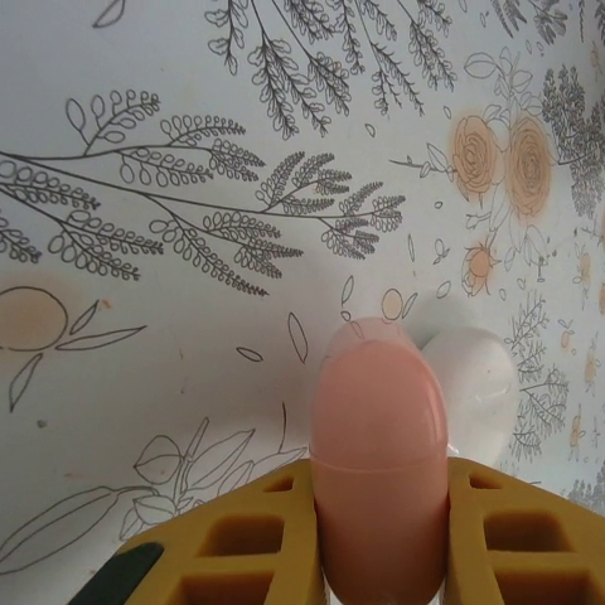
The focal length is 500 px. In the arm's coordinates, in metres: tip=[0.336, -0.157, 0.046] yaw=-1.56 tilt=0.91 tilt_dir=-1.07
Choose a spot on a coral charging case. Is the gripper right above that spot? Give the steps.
Coral charging case: pixel (380, 454)
Where the gripper would land: (272, 446)
Error right in the image ≈ -0.017 m (as if seen from straight overhead; perspective puts the point's pixel right of the landing spot)
Error up in the image ≈ 0.015 m
Image right, in the arm's axes = (cos(yaw), sin(yaw)) = (cos(-1.56), sin(-1.56)) = (0.011, -1.000)
Image up, in the arm's axes = (-sin(yaw), cos(yaw)) = (1.000, 0.011)
Move = error right · image right + error up · image up = -0.017 · (0.011, -1.000) + 0.015 · (1.000, 0.011) = (0.015, 0.017) m
Target = tip + move = (0.336, -0.157) + (0.015, 0.017) = (0.351, -0.140) m
Length of the move = √(0.015² + 0.017²) = 0.023 m
Lined up (within 0.02 m)? 0.023 ≥ 0.02, so no
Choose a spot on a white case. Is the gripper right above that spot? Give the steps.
White case: pixel (480, 383)
Where the gripper would land: (272, 446)
Error right in the image ≈ 0.058 m
Error up in the image ≈ 0.007 m
Image right, in the arm's axes = (cos(yaw), sin(yaw)) = (cos(-1.56), sin(-1.56)) = (0.011, -1.000)
Image up, in the arm's axes = (-sin(yaw), cos(yaw)) = (1.000, 0.011)
Move = error right · image right + error up · image up = 0.058 · (0.011, -1.000) + 0.007 · (1.000, 0.011) = (0.008, -0.058) m
Target = tip + move = (0.336, -0.157) + (0.008, -0.058) = (0.344, -0.215) m
Length of the move = √(0.008² + (-0.058)²) = 0.059 m
Lined up (within 0.02 m)? 0.059 ≥ 0.02, so no
